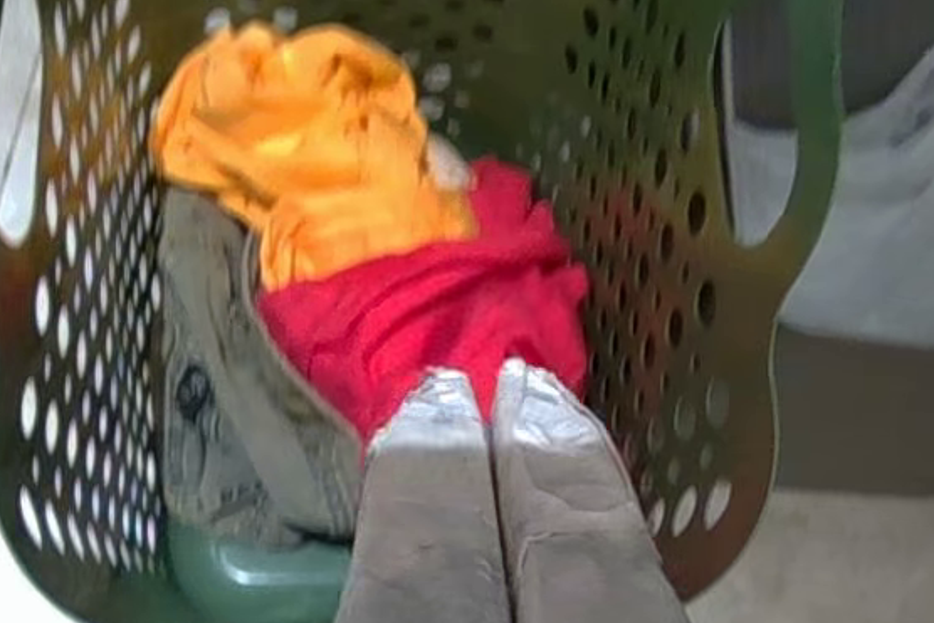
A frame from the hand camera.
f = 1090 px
Which way should the yellow garment @ (291, 130) slide to get farther from the centre of the photo, left or right?
Options: left | right
left
Is the claim 'the yellow garment @ (291, 130) is not on the left side of the photo' correct?
Options: no | yes
no
